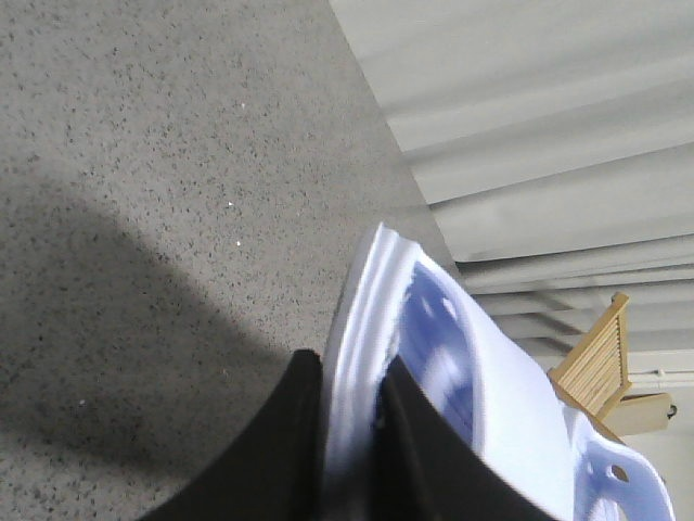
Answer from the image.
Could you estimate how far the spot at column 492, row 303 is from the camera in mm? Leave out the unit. 1134
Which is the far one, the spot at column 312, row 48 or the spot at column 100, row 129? spot at column 312, row 48
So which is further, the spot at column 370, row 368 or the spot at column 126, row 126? spot at column 126, row 126
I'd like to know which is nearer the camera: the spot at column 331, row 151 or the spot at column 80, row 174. spot at column 80, row 174
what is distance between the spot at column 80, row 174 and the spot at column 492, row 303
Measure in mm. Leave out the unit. 995
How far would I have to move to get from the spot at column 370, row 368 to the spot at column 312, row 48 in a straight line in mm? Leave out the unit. 467
